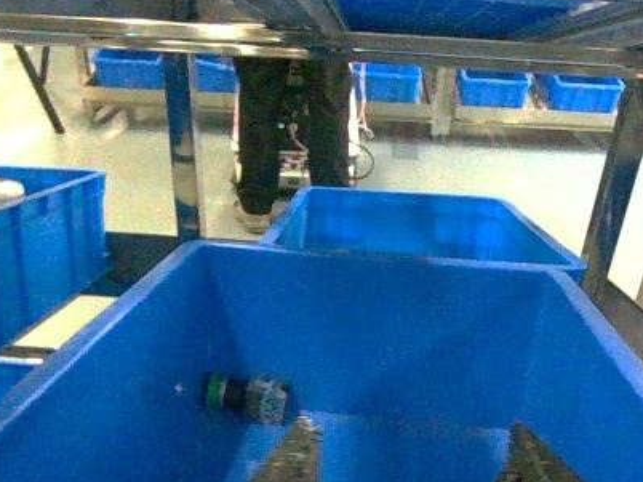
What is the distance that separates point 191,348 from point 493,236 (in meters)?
0.595

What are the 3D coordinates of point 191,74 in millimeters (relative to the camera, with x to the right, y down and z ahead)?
(-185, -236, 942)

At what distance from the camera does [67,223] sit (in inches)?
37.20

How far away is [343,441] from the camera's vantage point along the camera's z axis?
0.592 metres

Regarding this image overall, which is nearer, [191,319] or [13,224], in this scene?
[191,319]

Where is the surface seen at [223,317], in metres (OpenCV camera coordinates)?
(-0.096, 0.075, 0.624)

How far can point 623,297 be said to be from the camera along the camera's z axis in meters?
0.920

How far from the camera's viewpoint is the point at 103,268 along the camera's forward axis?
3.504 ft

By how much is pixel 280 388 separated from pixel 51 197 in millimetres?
467

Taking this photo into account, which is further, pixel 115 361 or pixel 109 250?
pixel 109 250

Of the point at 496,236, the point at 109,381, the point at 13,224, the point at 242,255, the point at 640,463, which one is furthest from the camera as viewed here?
the point at 496,236

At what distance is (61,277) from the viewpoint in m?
0.926

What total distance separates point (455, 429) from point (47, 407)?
0.406 m

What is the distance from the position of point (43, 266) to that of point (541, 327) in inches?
25.34

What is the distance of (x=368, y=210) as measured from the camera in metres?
1.033

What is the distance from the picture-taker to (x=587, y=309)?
1.607ft

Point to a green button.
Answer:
(245,399)

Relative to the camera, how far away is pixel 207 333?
0.613m
